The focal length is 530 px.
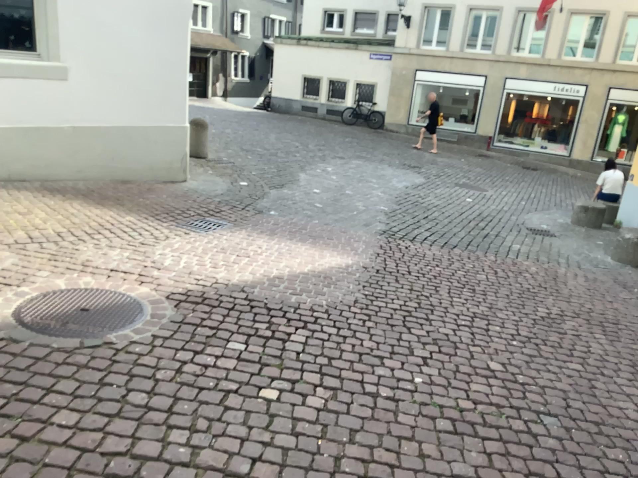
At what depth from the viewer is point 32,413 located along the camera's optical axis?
2137 mm

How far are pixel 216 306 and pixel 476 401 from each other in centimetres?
170

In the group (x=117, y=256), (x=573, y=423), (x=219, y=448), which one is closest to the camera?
(x=219, y=448)

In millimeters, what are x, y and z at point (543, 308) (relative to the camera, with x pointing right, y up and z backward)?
(1927, -584, -4434)

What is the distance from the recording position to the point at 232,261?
440cm

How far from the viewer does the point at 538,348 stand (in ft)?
11.6

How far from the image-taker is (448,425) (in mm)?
2449

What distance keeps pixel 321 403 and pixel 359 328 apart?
101cm

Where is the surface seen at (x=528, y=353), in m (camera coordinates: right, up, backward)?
(1.39, -0.74, -3.43)

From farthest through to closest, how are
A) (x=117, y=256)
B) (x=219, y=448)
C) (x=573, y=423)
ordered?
(x=117, y=256) > (x=573, y=423) > (x=219, y=448)

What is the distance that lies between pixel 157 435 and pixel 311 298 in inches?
75.1

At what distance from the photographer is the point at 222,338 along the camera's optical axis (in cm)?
303

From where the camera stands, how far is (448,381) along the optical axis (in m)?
2.89

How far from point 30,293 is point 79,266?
61 centimetres

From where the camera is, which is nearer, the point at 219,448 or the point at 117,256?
the point at 219,448

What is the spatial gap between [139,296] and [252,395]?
1.33 m

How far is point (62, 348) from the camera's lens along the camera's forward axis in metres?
2.68

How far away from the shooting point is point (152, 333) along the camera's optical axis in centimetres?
298

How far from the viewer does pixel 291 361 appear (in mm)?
2881

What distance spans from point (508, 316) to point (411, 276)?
0.96 metres

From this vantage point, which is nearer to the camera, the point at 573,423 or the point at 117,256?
the point at 573,423

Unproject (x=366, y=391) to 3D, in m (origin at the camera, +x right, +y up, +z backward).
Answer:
(0.27, -0.77, -2.67)

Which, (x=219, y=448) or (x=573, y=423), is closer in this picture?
(x=219, y=448)
